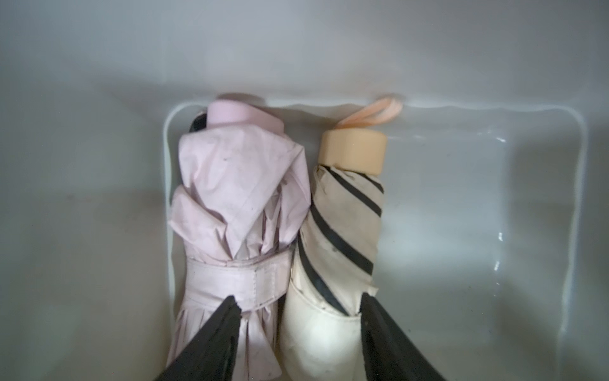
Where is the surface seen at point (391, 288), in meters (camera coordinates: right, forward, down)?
(0.078, 0.185, 0.080)

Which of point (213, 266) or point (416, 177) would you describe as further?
point (416, 177)

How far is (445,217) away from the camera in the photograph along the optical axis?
0.18 m

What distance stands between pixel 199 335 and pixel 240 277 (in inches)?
2.08

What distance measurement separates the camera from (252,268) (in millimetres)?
125

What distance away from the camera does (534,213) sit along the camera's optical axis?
177mm

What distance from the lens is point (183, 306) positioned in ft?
0.44

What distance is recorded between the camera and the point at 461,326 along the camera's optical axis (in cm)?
18.8

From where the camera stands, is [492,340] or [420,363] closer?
[420,363]

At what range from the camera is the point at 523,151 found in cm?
17.1

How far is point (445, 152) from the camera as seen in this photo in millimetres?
172

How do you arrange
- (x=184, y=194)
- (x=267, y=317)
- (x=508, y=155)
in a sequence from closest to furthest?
(x=184, y=194), (x=267, y=317), (x=508, y=155)

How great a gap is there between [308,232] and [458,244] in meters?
0.14

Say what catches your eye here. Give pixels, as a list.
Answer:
- pink umbrella (237, 198)
- cream black-striped umbrella (343, 224)

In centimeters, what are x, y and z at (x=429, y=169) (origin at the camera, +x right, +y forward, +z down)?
(10.4, 17.3, -1.4)

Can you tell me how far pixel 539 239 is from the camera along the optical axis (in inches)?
7.06

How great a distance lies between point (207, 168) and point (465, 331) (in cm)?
24.3

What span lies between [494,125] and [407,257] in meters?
0.12
